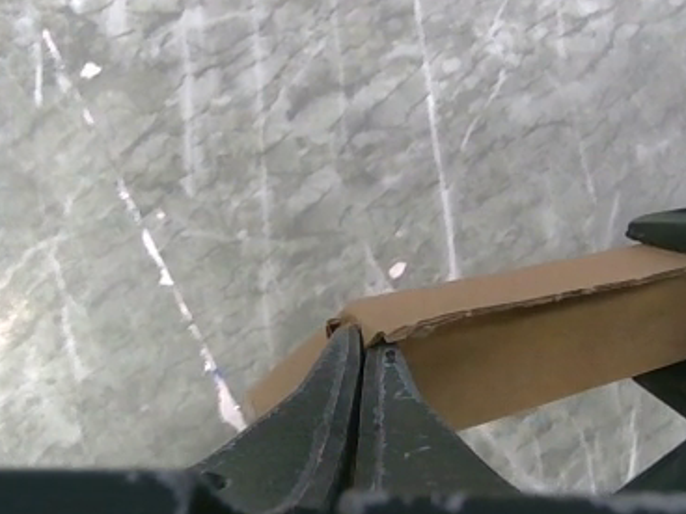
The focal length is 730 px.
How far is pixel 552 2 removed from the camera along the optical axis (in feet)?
1.15

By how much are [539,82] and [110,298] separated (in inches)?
8.41

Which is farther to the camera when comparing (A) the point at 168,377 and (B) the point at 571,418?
(B) the point at 571,418

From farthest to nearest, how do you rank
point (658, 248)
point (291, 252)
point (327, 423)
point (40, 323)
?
1. point (291, 252)
2. point (40, 323)
3. point (658, 248)
4. point (327, 423)

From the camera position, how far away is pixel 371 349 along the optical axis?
135 millimetres

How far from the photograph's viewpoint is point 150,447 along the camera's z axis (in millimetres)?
269

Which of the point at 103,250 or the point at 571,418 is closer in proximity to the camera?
the point at 103,250

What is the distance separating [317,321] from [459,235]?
74 mm

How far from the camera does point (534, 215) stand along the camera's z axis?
328mm

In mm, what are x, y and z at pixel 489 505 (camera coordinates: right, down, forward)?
(7, 11, 33)

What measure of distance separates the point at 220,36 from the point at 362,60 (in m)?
0.06

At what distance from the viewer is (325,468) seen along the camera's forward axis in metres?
0.08

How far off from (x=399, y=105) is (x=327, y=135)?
37mm

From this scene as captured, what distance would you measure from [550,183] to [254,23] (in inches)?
5.88

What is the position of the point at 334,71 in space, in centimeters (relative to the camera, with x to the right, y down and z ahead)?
(-0.3, -7.9, 31.2)

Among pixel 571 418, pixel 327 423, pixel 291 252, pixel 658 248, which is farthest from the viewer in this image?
pixel 571 418

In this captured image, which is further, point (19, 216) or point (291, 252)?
point (291, 252)

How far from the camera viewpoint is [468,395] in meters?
0.16

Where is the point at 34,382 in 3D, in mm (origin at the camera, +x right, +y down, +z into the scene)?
(-107, 44, 262)

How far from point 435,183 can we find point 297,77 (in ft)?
0.24

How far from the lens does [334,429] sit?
3.71 inches

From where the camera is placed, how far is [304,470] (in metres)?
0.08

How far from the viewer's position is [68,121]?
0.918ft
